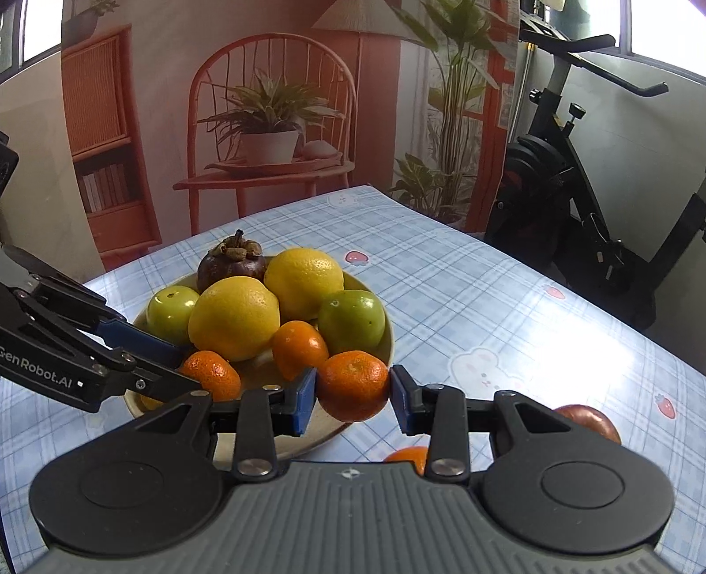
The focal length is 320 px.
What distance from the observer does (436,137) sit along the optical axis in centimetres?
84.0

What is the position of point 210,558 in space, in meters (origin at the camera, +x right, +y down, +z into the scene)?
(-0.020, 0.038, 0.033)

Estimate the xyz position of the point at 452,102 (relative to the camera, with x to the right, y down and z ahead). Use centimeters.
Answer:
(28.6, -52.4, 78.6)

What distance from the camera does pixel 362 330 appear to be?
204 millimetres

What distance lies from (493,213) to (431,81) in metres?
0.552

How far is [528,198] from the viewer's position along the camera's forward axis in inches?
37.63

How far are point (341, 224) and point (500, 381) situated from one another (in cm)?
27.5

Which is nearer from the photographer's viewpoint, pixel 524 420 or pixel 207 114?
pixel 524 420

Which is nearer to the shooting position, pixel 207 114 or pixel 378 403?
pixel 378 403

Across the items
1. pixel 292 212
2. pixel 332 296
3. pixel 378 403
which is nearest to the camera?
pixel 378 403

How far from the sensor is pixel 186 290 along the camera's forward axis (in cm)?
22.2

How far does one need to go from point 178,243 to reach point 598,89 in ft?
4.449

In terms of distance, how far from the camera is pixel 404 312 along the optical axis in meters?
0.282

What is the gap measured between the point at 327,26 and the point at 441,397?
82.3cm

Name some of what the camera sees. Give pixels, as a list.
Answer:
- red apple (587,422)
- tangerine (408,455)

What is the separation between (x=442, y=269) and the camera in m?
0.338

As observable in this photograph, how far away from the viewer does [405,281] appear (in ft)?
1.049

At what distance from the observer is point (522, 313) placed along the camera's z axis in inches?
11.18
